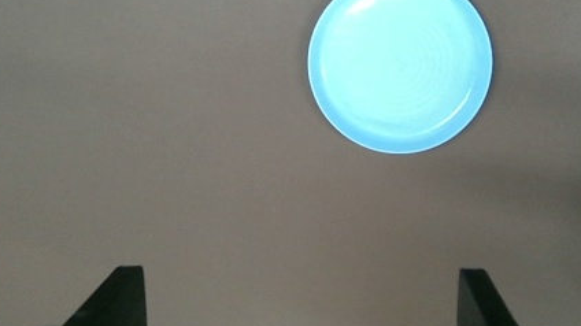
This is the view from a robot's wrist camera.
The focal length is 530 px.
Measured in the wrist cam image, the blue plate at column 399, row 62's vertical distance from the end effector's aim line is 6.5 cm up.
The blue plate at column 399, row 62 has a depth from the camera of 54.8 cm.
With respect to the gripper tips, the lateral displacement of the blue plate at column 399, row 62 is 7.6 cm to the right.
